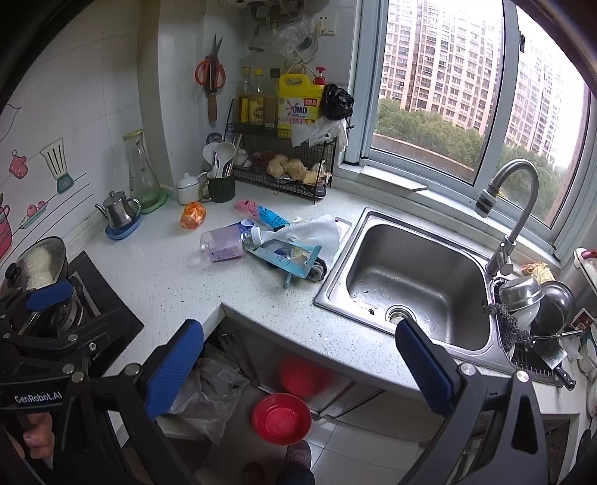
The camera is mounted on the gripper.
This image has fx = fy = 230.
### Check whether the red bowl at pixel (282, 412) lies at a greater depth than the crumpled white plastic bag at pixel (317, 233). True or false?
True

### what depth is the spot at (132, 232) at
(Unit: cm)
53.2cm

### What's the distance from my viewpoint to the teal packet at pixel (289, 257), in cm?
41.0cm

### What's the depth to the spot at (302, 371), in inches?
18.2in

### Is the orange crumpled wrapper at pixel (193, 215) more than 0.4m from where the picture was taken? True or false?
True

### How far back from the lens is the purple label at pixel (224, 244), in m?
0.456m

